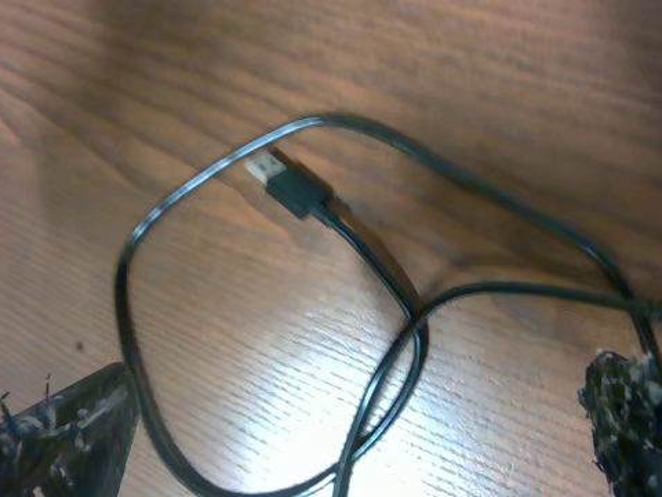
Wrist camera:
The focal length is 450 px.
> Ignoring left-right and up-down, how far ahead of the fingers along the tool axis is the wood grain @ [613, 104], in m? Leave out the unit.
0.091
> Give the lateral move that would center the gripper on the wood grain @ [613, 104]. In m, please.
0.091 to the right
